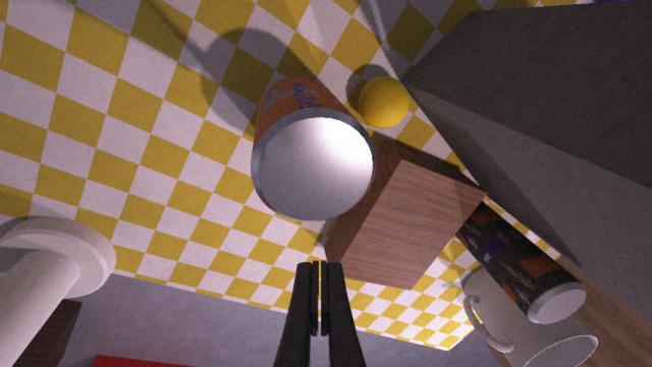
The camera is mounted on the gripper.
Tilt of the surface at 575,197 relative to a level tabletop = 90 deg
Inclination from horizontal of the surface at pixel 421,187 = 0 deg
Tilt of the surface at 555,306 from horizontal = 0 deg
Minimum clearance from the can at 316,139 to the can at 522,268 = 183 millimetres
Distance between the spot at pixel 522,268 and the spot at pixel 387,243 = 120 millimetres
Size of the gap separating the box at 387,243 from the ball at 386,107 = 23 millimetres
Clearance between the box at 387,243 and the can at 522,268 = 21 millimetres
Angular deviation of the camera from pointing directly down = 31 deg
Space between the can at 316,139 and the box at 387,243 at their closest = 50 millimetres
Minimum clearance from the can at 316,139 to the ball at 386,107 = 14 millimetres
